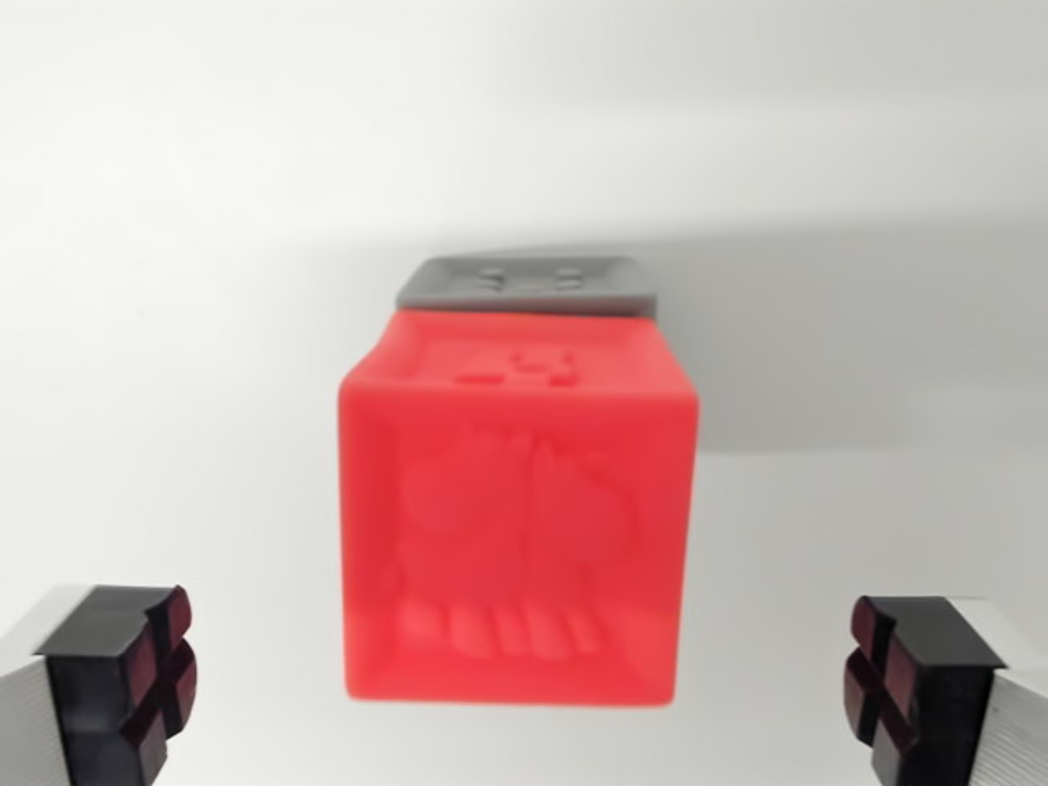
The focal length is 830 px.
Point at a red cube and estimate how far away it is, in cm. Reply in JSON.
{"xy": [518, 446], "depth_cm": 12.3}
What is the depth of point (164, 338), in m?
0.22
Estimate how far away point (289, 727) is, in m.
0.26
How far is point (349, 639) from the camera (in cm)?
13.1
